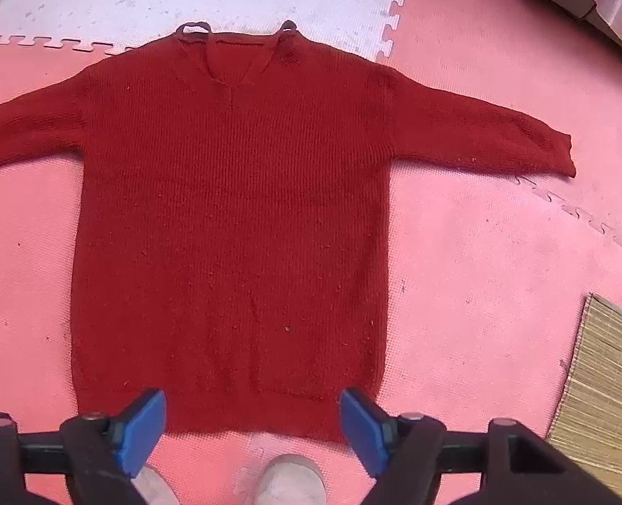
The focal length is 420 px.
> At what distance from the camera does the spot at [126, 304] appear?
Roughly 56.2 centimeters.
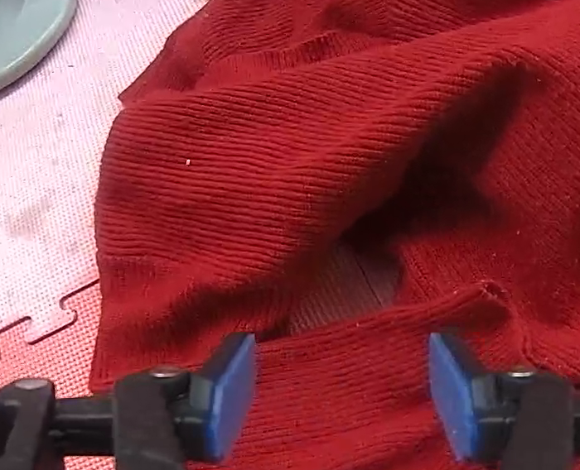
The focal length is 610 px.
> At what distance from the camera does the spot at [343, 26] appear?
Roughly 43.5 centimeters.
